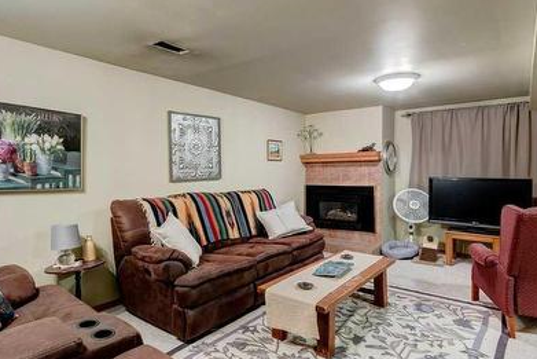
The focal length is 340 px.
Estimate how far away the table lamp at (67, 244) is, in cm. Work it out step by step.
Endpoints: (65, 223), (65, 265)
Actual span ≈ 32.3 cm
Span in the image = 265 − 223 = 42 px
Depth = focal length × actual span / span in the image = 340 × 32.3 / 42 = 261.5 cm
